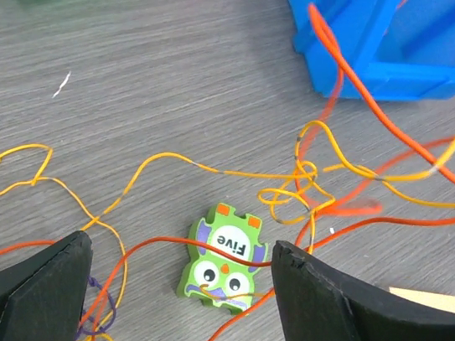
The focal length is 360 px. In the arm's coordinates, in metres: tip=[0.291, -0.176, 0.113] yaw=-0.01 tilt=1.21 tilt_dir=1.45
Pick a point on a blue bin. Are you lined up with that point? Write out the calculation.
Blue bin: at (423, 48)
Going straight down, the gripper lands at: (138, 275)
Gap right in the picture ~ 0.273 m
Gap up in the picture ~ 0.233 m
Picture right, in the arm's axes = (cos(yaw), sin(yaw)) = (cos(-0.01), sin(-0.01)) = (1.000, -0.010)
Picture up, in the arm's axes = (-sin(yaw), cos(yaw)) = (0.010, 1.000)
Move = gap right * picture right + gap up * picture up = 0.273 * (1.000, -0.010) + 0.233 * (0.010, 1.000) = (0.275, 0.230) m
Target = tip + move = (0.291, -0.176) + (0.275, 0.230) = (0.566, 0.054) m
Length of the move = sqrt(0.275**2 + 0.230**2) = 0.359 m
Lined up (within 0.02 m)? 0.359 >= 0.02, so no
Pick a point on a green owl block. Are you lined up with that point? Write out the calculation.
Green owl block: at (228, 230)
Going straight down, the gripper lands at: (138, 275)
Gap right in the picture ~ 0.058 m
Gap up in the picture ~ 0.031 m
Picture right, in the arm's axes = (cos(yaw), sin(yaw)) = (cos(-0.01), sin(-0.01)) = (1.000, -0.010)
Picture up, in the arm's axes = (-sin(yaw), cos(yaw)) = (0.010, 1.000)
Move = gap right * picture right + gap up * picture up = 0.058 * (1.000, -0.010) + 0.031 * (0.010, 1.000) = (0.058, 0.030) m
Target = tip + move = (0.291, -0.176) + (0.058, 0.030) = (0.349, -0.146) m
Length of the move = sqrt(0.058**2 + 0.030**2) = 0.065 m
Lined up (within 0.02 m)? 0.065 >= 0.02, so no
